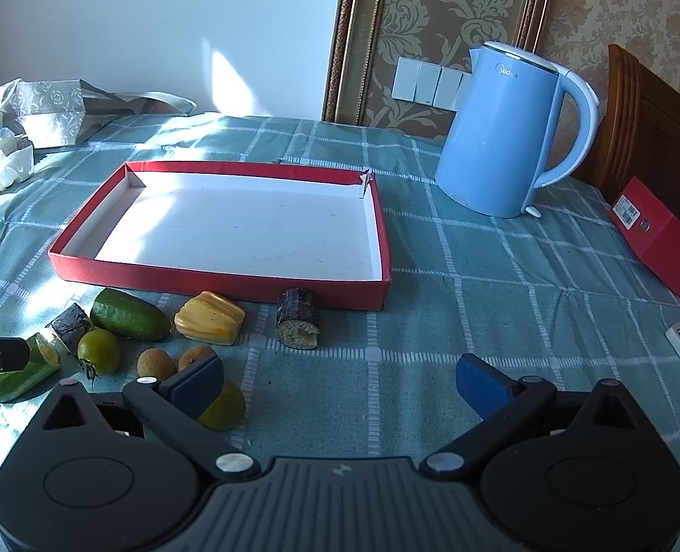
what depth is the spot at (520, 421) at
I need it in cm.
6.8
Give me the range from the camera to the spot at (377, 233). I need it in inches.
13.8
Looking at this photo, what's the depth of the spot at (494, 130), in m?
0.412
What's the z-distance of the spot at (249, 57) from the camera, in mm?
666
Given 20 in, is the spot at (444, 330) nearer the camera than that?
yep
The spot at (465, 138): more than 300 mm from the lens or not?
yep
